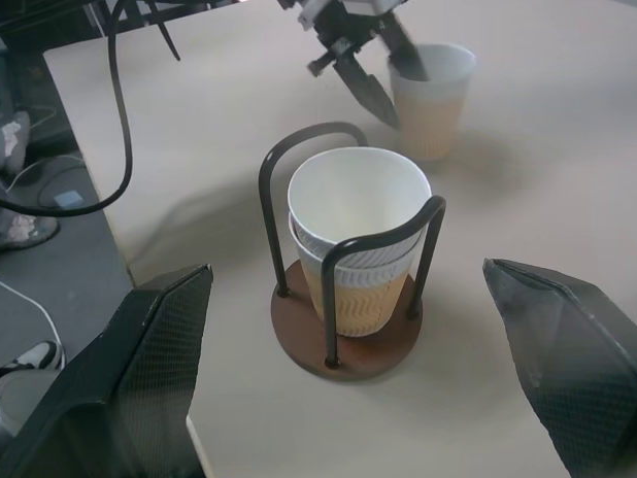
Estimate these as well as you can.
| the surface at column 207, row 181 camera distance | 38 cm |
| Euclidean distance the surface at column 196, row 173 to the loose paper cup at column 436, row 95 | 23 cm |
| the surface at column 333, row 156 camera distance | 22 cm |
| sensor-to-loose paper cup at column 436, row 95 distance | 33 cm |
